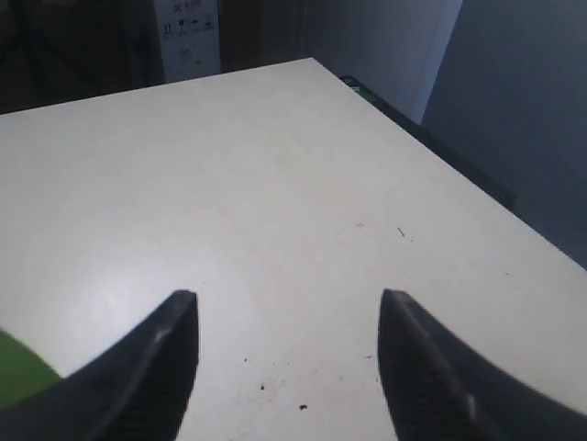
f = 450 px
Input: Please tell me the depth of the spot at (84, 389) as seen from the camera. Answer in cm. Answer in JSON.
Output: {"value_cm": 7.2}
Input: Now find how far the spot at (70, 25) is from the spot at (473, 211). Answer in cm. Answer in JSON.
Output: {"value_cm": 162.9}
Input: What's the depth to the spot at (413, 160) in cm? Answer in JSON.
Output: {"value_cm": 65.3}
